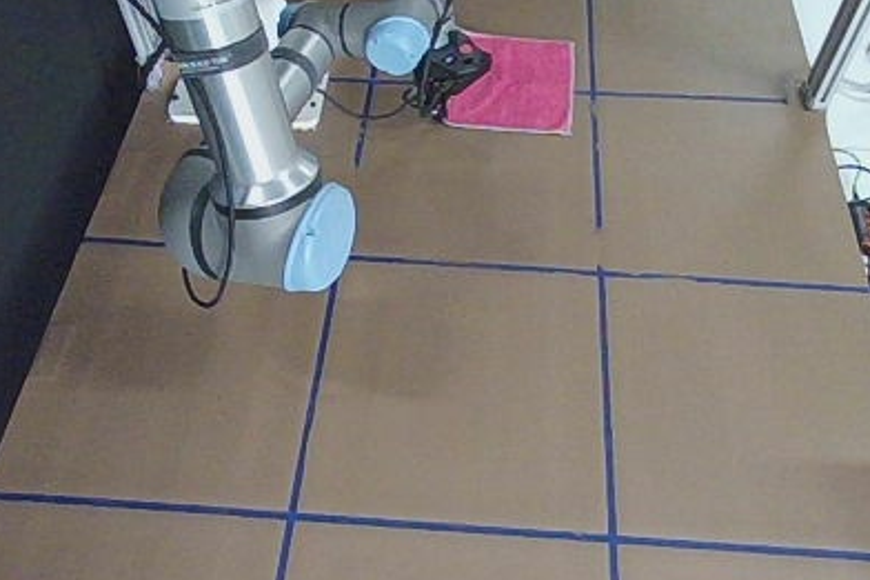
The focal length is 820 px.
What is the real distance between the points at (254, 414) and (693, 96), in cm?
93.3
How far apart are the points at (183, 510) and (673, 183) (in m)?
0.891
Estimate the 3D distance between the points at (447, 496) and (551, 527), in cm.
13.5
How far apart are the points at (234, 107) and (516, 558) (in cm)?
61.3
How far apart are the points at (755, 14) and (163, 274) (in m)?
1.196
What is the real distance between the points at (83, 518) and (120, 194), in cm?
53.3
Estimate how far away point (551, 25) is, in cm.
157.4
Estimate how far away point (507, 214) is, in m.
1.305
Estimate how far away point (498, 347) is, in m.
1.160
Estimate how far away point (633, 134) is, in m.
1.404
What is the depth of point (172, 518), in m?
1.019
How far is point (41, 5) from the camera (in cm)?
124.9
